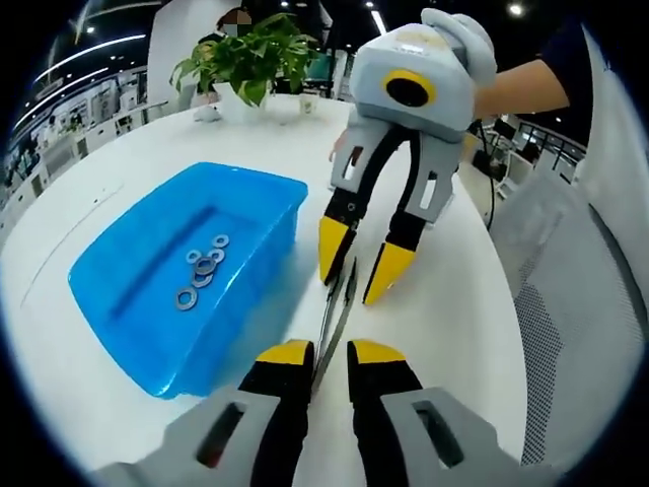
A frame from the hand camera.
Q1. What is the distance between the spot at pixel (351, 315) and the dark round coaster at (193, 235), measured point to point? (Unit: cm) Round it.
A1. Not visible

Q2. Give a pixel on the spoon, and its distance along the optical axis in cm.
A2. Not in view

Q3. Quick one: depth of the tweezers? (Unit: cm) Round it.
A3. Roughly 12 centimetres

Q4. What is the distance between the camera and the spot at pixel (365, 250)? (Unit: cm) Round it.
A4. Roughly 20 centimetres

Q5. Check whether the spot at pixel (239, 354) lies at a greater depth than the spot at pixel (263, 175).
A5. No

